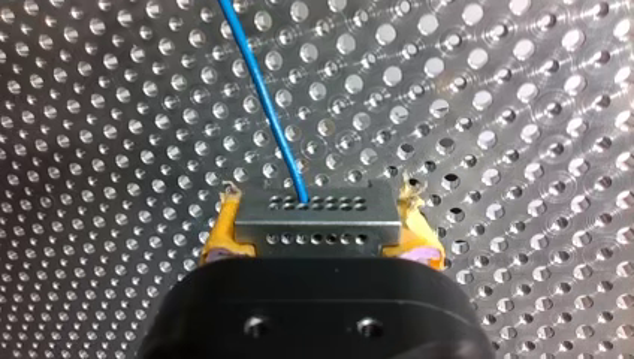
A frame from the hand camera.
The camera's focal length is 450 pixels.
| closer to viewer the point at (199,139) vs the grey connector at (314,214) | The grey connector at (314,214). |
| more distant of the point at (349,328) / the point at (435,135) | The point at (435,135). |
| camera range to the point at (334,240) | 119 millimeters. |
